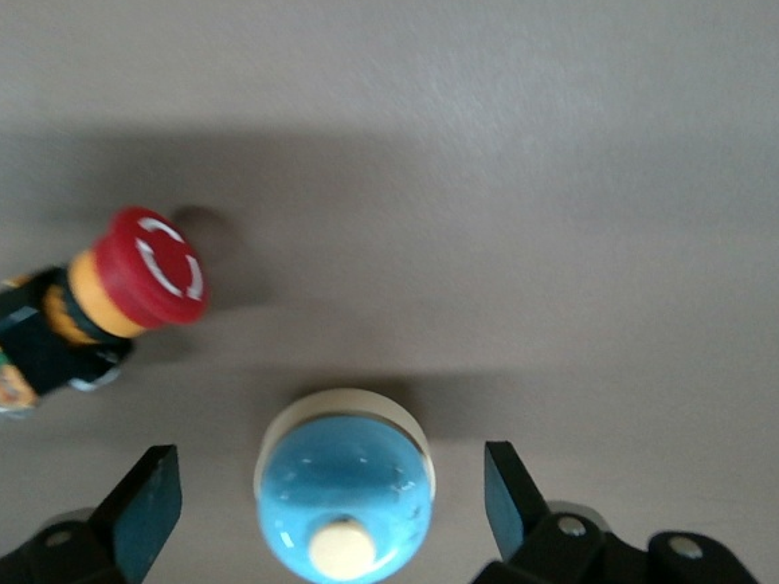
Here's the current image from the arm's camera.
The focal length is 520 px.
[request] If I flick the red-capped push button seen at (82, 308) sideways toward whichever left-or-right border of the image is farthest, does it go right or left?
[reply] right
[request] In a left-right flipped copy of this picture, which side would the blue bell seen at (343, 488) be on relative to the red-capped push button seen at (82, 308), right or left?
[reply] left
